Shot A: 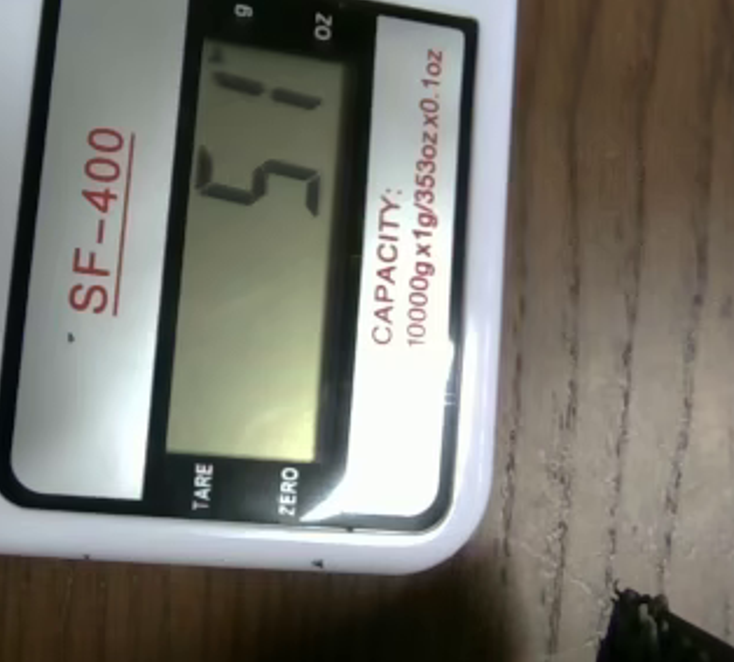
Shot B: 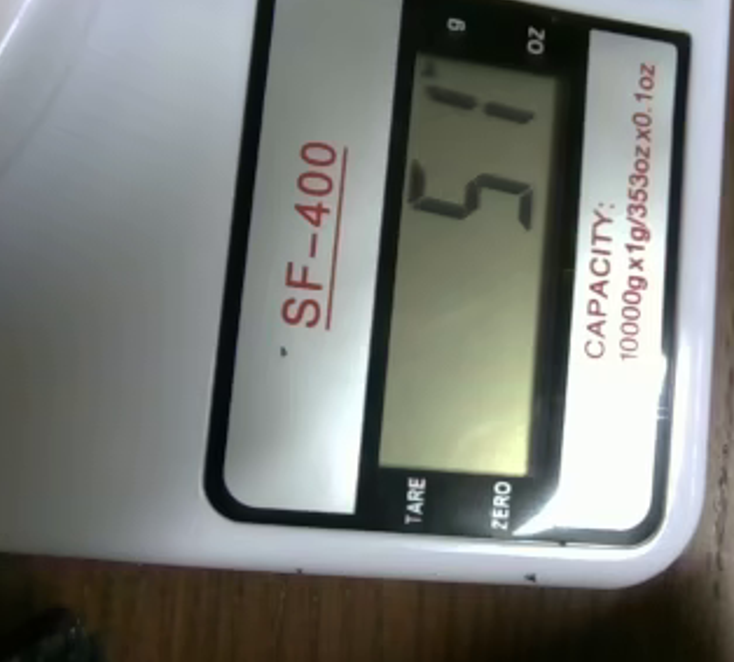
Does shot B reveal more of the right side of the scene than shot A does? no
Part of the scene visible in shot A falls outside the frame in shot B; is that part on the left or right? right
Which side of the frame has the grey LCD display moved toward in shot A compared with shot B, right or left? left
